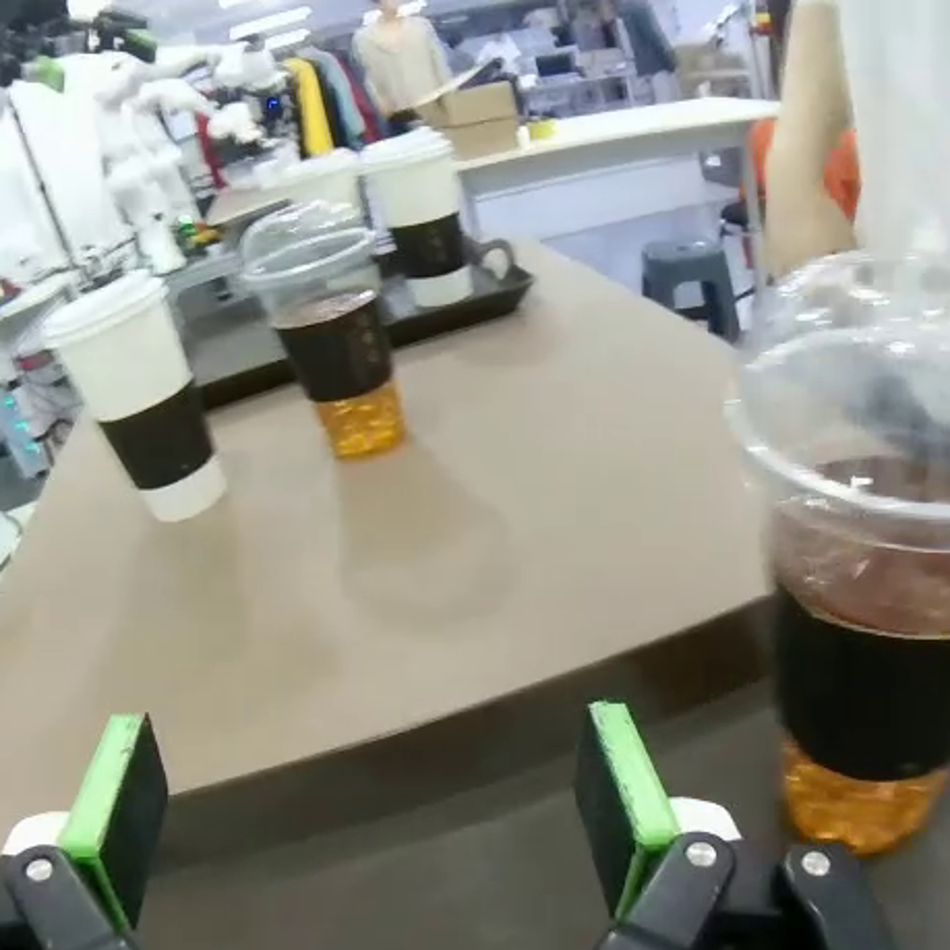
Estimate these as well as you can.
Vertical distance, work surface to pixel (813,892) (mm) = 142
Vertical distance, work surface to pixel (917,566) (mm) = 138
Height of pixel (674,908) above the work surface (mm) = 148
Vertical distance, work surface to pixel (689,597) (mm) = 0
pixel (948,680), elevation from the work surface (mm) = 101
